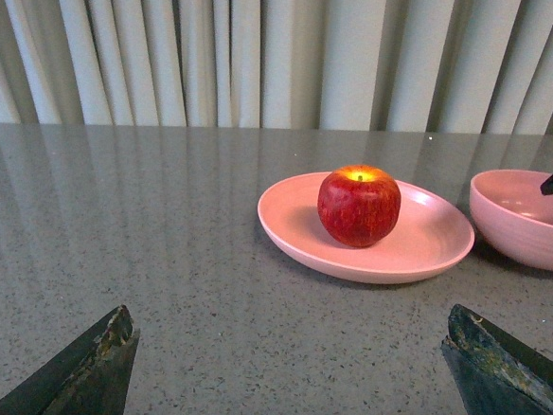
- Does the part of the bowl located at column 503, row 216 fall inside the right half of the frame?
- yes
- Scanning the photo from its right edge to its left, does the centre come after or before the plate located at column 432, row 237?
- after
